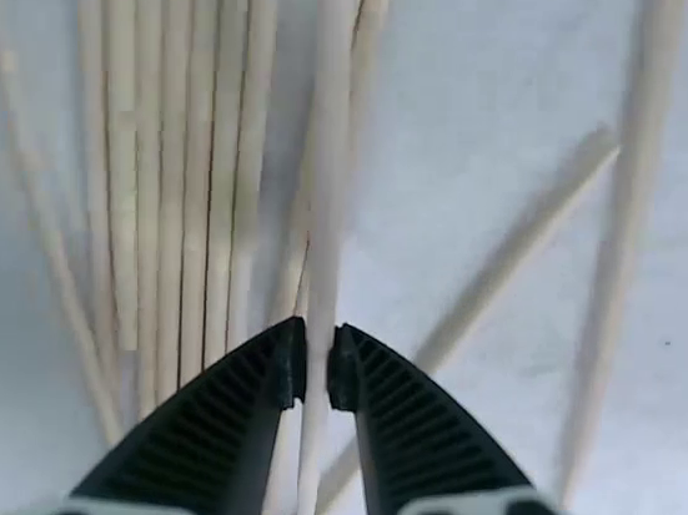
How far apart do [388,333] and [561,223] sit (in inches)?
2.06

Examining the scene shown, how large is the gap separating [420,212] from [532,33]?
0.046m

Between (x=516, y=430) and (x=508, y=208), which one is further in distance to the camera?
(x=516, y=430)

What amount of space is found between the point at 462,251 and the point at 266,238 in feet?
0.163

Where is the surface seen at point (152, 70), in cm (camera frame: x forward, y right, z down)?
(12.5, -4.2, -4.1)

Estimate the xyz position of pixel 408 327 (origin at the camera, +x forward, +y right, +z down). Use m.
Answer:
(0.152, 0.018, 0.019)

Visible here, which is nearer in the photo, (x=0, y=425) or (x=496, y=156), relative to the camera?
(x=496, y=156)

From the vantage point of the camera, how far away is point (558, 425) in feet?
0.546

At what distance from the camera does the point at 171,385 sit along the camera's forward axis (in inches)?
6.36

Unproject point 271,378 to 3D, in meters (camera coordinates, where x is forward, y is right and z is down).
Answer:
(0.111, -0.014, 0.024)

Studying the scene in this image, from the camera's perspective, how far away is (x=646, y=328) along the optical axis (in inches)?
5.95

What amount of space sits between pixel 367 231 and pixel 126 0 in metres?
0.073

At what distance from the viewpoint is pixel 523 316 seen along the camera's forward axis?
15.0 cm

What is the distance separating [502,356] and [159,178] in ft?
0.333

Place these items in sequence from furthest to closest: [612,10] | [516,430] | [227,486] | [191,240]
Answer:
1. [516,430]
2. [191,240]
3. [612,10]
4. [227,486]

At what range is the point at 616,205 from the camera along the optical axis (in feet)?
0.447

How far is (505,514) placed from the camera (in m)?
0.076

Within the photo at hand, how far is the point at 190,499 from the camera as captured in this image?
0.082 metres

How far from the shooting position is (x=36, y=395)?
0.533ft

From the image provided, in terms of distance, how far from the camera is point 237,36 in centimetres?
12.2

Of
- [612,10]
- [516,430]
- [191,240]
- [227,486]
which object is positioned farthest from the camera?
[516,430]

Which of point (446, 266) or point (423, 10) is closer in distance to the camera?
point (423, 10)

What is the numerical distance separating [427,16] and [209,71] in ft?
0.159
